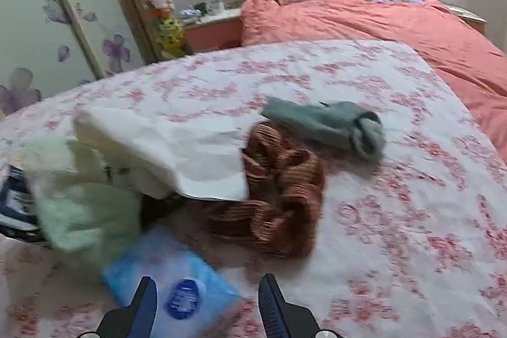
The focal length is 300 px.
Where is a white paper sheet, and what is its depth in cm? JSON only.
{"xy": [171, 153], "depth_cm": 15.2}
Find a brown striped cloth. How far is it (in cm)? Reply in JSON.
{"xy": [272, 196], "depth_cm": 16.7}
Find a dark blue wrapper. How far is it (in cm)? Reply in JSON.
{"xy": [16, 205], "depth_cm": 15.6}
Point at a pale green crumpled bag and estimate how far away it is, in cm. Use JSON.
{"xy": [81, 205], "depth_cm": 16.2}
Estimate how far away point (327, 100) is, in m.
0.254
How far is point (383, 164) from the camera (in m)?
0.185
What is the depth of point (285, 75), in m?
0.305
